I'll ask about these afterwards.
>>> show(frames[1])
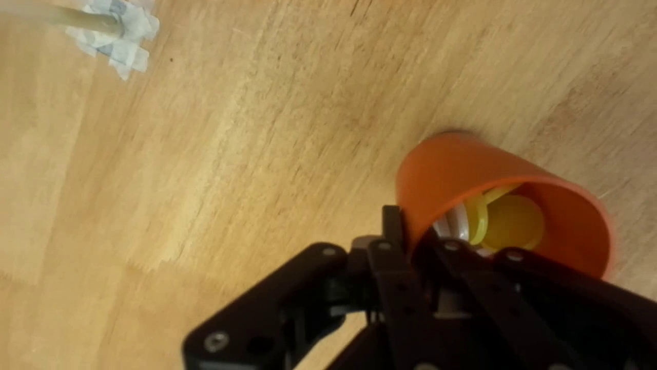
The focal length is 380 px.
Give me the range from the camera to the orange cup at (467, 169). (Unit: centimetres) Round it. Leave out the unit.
15
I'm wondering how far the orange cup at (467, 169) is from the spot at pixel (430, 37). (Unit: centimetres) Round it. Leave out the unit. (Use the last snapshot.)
8
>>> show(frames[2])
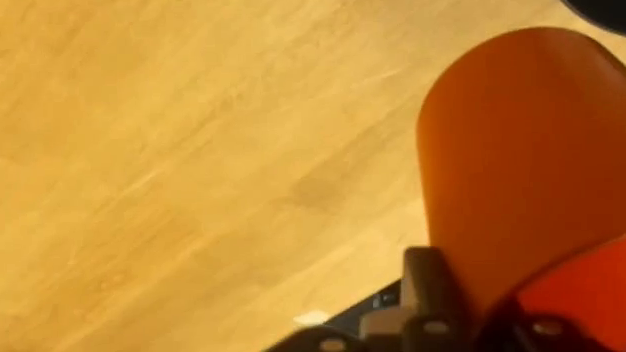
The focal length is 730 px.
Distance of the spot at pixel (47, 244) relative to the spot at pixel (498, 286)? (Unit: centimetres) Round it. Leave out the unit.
38
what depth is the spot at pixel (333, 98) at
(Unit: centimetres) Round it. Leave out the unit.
39
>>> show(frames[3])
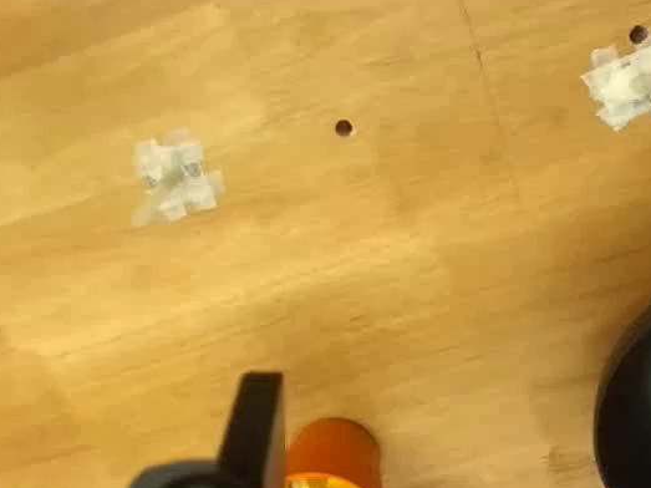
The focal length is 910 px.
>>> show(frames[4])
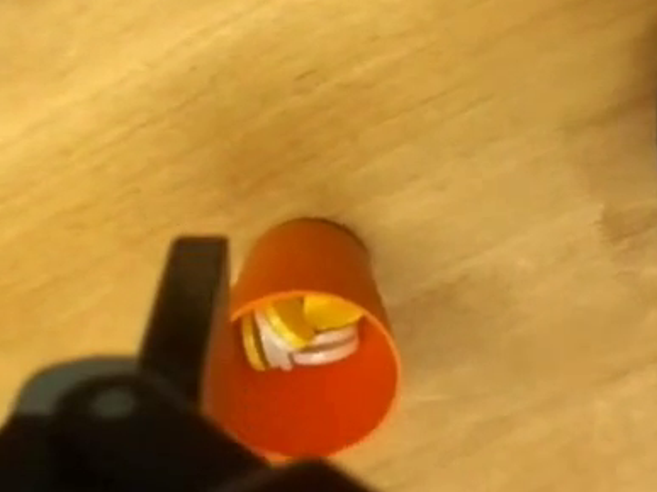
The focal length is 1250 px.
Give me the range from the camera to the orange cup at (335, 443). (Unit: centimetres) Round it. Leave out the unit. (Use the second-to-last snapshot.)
53
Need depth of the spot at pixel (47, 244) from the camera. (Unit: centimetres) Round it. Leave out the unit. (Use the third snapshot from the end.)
46
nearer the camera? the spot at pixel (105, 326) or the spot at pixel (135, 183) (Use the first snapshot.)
spot at pixel (135, 183)
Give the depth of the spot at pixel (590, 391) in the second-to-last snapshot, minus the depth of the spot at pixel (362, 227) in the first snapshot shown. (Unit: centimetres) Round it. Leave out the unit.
30
